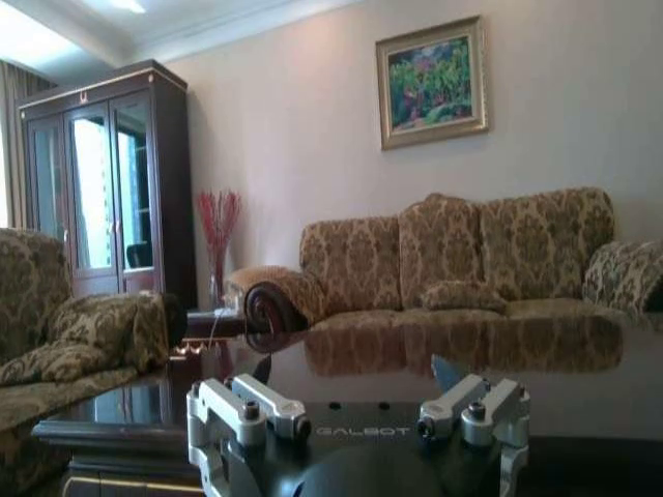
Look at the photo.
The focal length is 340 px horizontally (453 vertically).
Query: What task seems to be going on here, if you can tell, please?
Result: No clear task; the gripper is empty.
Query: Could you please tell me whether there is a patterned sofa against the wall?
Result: Yes, there is.
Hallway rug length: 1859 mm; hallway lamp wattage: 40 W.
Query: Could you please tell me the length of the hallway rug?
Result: The hallway rug is 1859 mm long.
Query: Tell me whether the framed painting at (x=432, y=81) is closer to the camera than the spot at (x=228, y=92). True or false?
Result: true
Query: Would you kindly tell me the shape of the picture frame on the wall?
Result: Rectangular.
